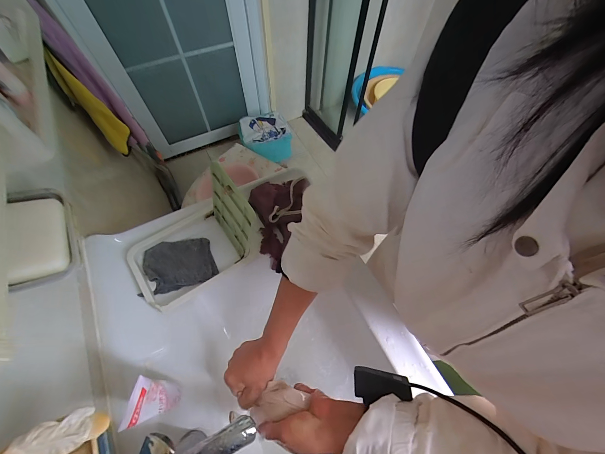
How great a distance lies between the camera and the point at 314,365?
0.54 metres

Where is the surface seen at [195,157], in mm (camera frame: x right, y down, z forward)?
(-648, -424, 1562)

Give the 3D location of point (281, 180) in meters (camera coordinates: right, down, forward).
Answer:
(-0.048, -0.107, 0.600)

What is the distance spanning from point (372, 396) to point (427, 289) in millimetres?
178

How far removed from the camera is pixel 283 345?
15.52 inches

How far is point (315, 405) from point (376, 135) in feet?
1.15

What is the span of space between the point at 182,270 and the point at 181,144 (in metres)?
1.24

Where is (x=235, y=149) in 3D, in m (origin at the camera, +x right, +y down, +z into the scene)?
(-0.265, -0.307, 1.017)

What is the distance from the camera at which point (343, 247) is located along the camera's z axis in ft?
1.11

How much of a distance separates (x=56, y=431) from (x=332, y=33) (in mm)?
1410

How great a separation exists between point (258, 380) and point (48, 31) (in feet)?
2.88

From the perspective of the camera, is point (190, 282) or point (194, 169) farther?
point (194, 169)

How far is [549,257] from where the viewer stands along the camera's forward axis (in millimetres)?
137

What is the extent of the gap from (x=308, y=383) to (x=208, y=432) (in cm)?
20.1

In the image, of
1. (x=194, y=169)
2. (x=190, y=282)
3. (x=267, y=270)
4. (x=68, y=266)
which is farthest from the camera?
(x=194, y=169)

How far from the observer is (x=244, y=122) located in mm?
1351

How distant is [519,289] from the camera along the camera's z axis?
0.16 meters

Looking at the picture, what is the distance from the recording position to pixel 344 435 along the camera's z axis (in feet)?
1.02

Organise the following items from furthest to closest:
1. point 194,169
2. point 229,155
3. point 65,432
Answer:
point 194,169
point 229,155
point 65,432

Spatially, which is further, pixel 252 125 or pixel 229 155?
pixel 252 125

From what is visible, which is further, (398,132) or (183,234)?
(183,234)

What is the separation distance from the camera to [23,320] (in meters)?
0.31

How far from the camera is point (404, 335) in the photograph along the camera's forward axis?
1.540 ft
